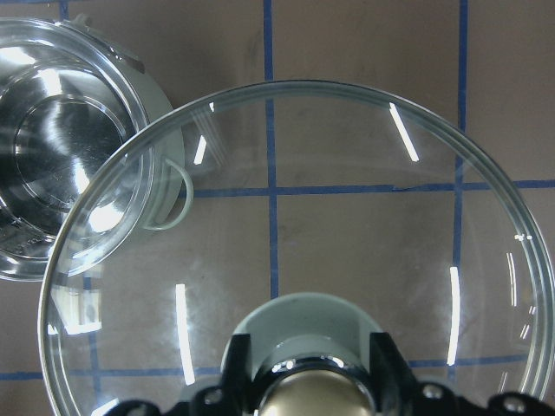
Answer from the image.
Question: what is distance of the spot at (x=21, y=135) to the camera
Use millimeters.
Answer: 452mm

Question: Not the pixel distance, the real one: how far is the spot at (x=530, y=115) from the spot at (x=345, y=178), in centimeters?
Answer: 24.3cm

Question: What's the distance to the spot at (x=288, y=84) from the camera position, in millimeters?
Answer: 184mm

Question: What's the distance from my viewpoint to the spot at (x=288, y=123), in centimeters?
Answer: 47.2cm

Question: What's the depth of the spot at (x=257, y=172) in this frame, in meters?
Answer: 0.501m

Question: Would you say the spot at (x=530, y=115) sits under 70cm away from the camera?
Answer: Yes

